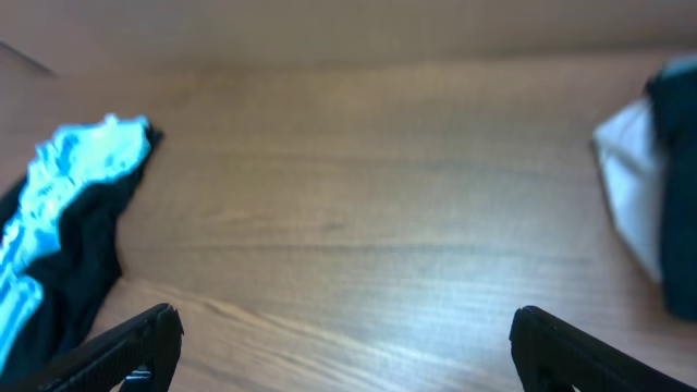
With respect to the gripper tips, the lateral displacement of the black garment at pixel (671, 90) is 26.9 cm right.
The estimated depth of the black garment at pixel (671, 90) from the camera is 29.0 cm.
